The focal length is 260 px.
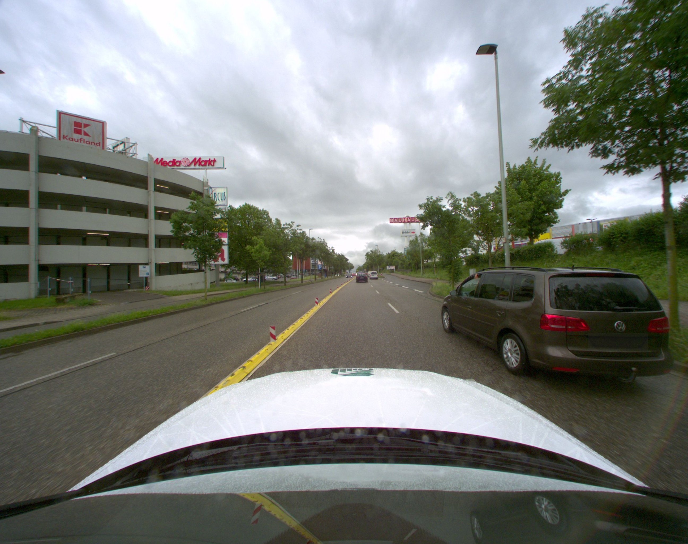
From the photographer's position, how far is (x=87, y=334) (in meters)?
8.03

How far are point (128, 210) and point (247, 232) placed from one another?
14659 millimetres

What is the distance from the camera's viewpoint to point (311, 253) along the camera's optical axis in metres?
44.9

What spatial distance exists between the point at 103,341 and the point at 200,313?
4919mm

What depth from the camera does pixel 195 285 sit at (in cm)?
3070

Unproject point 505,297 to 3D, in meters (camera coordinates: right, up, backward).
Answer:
(2.78, -0.47, -4.56)

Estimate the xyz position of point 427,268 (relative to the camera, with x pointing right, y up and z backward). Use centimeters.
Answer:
(1814, 53, -5965)

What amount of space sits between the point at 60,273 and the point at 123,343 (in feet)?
89.9

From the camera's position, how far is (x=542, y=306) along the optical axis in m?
3.33

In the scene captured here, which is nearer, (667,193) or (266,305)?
(667,193)

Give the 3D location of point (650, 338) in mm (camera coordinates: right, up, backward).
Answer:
(3152, -696, -2693)

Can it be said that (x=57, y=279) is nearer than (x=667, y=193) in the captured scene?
No

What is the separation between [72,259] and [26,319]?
44.9 ft

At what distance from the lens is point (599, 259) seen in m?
16.3

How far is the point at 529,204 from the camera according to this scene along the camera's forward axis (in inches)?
885

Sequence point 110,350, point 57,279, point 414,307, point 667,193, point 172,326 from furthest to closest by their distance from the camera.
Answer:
point 57,279
point 414,307
point 172,326
point 110,350
point 667,193

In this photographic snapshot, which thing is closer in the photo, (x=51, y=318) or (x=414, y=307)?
(x=414, y=307)

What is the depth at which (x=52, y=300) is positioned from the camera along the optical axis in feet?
59.4

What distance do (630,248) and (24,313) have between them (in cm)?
3441

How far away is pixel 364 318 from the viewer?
8563 mm

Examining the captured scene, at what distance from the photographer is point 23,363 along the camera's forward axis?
5243 millimetres

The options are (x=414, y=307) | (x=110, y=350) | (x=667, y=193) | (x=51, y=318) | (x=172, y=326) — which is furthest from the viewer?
(x=51, y=318)

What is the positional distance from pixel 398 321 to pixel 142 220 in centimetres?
2865
